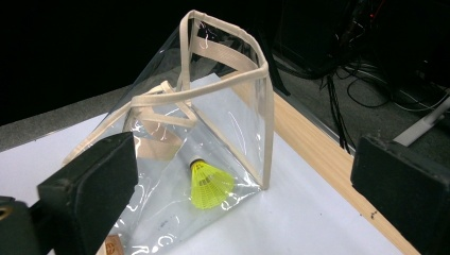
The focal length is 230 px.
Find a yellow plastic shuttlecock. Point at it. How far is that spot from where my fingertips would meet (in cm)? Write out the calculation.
Where the fingertips would meet: pixel (242, 144), depth ~ 11.2 cm
Yellow plastic shuttlecock: pixel (212, 182), depth ~ 33.6 cm
Ahead = object depth - fingertip depth = 33.6 - 11.2 = 22.4 cm
Right of the fingertips ~ -2.6 cm
Down from the fingertips ~ 7.1 cm
Total distance = sqrt(ahead**2 + right**2 + down**2) = sqrt(22.4**2 + (-2.6)**2 + 7.1**2) = 23.6 cm
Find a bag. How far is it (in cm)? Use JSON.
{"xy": [205, 162], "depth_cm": 35.3}
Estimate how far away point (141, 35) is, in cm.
125.1
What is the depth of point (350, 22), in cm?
153.2
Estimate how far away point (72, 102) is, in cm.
130.0
